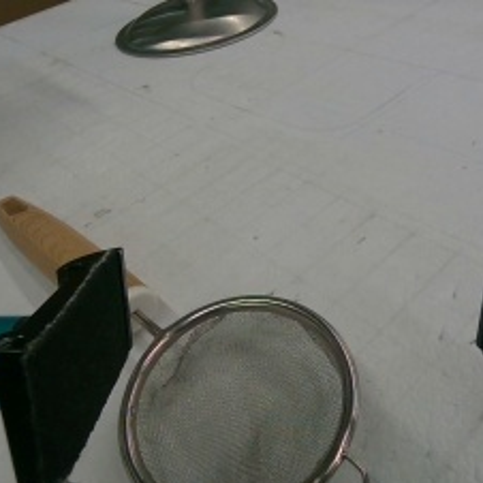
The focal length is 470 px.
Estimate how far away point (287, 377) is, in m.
0.148
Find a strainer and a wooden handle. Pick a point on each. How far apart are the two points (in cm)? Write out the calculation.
Strainer: pixel (238, 407), depth ≈ 14.3 cm
Wooden handle: pixel (50, 242), depth ≈ 19.4 cm
Offset in the image plane ≈ 9.6 cm
Depth offset = 19.4 - 14.3 = 5.1 cm
Total distance = sqrt(offset in the image plane^2 + depth offset^2) = sqrt(9.6^2 + 5.1^2) = 10.9 cm
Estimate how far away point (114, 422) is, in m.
0.146
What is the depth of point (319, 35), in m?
0.356
